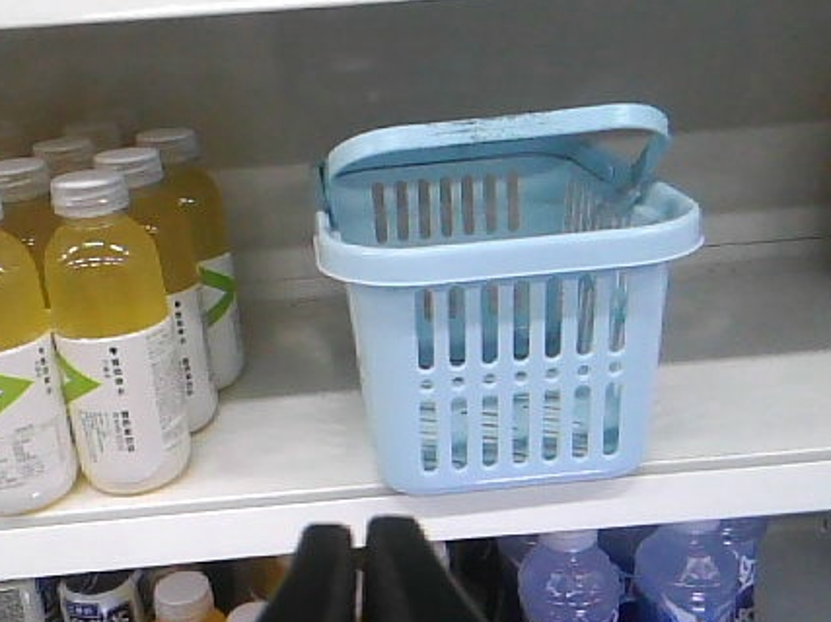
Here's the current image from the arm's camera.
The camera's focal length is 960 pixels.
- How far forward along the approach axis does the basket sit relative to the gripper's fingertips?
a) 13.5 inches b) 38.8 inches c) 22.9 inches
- a)
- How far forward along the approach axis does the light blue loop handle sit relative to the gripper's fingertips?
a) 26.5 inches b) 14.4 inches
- b)
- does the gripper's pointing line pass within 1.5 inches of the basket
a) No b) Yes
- a)
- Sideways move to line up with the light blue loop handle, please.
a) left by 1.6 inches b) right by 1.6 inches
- b)
